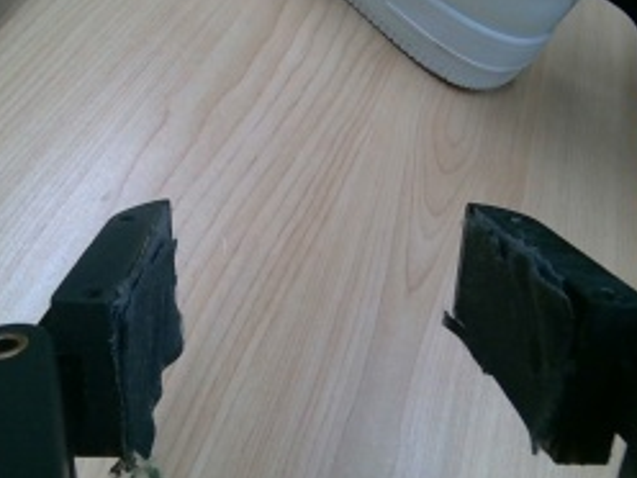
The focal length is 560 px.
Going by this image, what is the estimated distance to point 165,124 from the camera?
232 millimetres

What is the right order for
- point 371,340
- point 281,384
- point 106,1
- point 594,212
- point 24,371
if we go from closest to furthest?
point 24,371 → point 281,384 → point 371,340 → point 106,1 → point 594,212

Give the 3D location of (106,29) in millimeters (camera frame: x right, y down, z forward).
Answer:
(-96, -95, 243)

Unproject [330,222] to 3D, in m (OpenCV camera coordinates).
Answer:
(0.004, -0.007, 0.244)

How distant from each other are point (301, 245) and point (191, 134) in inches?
2.63

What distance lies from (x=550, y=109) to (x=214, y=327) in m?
0.266

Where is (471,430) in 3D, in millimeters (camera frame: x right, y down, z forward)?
(59, 75, 226)

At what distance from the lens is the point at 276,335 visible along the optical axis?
208mm

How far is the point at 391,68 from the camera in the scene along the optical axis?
1.028ft

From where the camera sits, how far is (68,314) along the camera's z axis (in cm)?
7.0

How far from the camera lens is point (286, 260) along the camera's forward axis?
22.6 centimetres

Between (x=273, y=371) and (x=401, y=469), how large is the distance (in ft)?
0.191

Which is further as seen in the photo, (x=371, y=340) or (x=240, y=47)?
(x=240, y=47)

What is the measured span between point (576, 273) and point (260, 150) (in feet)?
0.599

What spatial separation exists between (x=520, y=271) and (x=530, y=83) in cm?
30.9

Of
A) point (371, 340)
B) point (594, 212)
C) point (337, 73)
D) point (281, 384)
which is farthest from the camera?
point (594, 212)

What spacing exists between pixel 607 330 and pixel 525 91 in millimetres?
313

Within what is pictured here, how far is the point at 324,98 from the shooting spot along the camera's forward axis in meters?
0.279

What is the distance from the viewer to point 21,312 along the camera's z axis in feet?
0.568

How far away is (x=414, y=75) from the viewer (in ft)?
1.046

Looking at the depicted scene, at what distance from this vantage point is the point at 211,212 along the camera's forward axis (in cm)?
22.1

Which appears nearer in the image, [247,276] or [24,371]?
[24,371]
